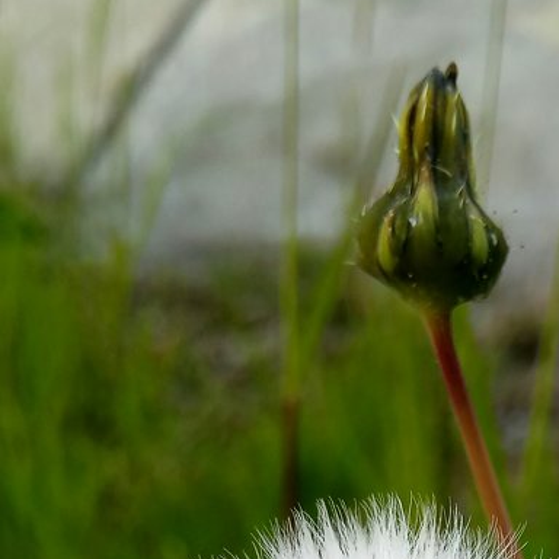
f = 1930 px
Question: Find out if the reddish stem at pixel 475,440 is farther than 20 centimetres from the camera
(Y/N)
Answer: N

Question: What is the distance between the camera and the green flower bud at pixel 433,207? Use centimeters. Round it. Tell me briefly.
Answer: Depth: 12 centimetres.

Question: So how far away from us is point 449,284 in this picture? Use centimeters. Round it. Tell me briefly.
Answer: Approximately 12 centimetres.

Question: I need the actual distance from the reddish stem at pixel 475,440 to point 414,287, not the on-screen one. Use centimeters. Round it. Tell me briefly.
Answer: I'd say 1 centimetre.

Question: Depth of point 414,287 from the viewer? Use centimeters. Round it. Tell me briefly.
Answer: It's roughly 12 centimetres from the lens.

